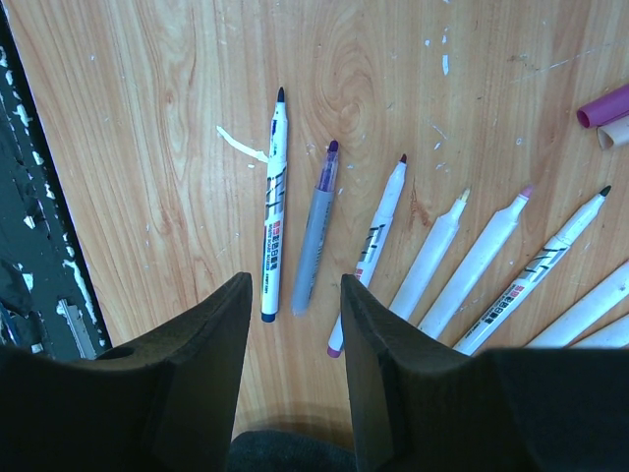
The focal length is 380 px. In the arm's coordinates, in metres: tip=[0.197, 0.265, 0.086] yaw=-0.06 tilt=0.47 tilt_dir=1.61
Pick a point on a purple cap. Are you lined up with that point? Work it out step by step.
Purple cap: at (610, 107)
Spot straight below the gripper: (305, 222)
Offset right in the image ≈ 0.141 m
Offset up in the image ≈ 0.063 m
Image right, in the arm's axes = (cos(yaw), sin(yaw)) = (cos(-0.06), sin(-0.06)) = (0.998, -0.060)
Image up, in the arm's axes = (-sin(yaw), cos(yaw)) = (0.060, 0.998)
Move = offset right · image right + offset up · image up = 0.141 · (0.998, -0.060) + 0.063 · (0.060, 0.998) = (0.144, 0.054) m
Target = tip + move = (0.197, 0.265) + (0.144, 0.054) = (0.341, 0.319) m
Length of the move = √(0.144² + 0.054²) = 0.154 m
Lined up (within 0.02 m)? 0.154 ≥ 0.02, so no
